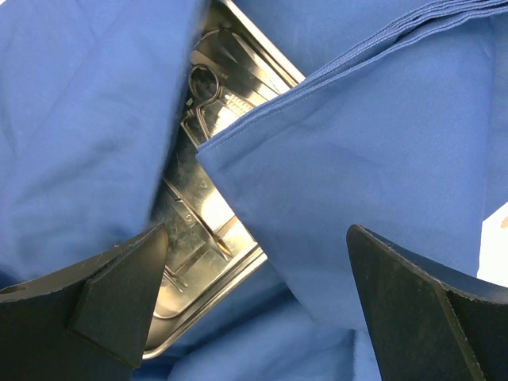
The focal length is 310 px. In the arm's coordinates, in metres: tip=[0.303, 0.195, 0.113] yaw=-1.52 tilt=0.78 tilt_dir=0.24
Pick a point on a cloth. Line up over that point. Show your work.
Cloth: pixel (389, 143)
Going straight down, the gripper lands at: (268, 220)
Offset right in the picture ≈ 0.066 m
Offset up in the picture ≈ 0.044 m
Picture right, in the arm's axes = (cos(yaw), sin(yaw)) = (cos(-1.52), sin(-1.52)) = (0.051, -0.999)
Picture up, in the arm's axes = (-sin(yaw), cos(yaw)) = (0.999, 0.051)
Move = offset right * picture right + offset up * picture up = 0.066 * (0.051, -0.999) + 0.044 * (0.999, 0.051) = (0.047, -0.064) m
New position = tip + move = (0.303, 0.195) + (0.047, -0.064) = (0.350, 0.131) m
Distance to move = sqrt(0.047^2 + (-0.064)^2) = 0.079 m
Lined up before moving (within 0.02 m)? 0.079 >= 0.02, so no
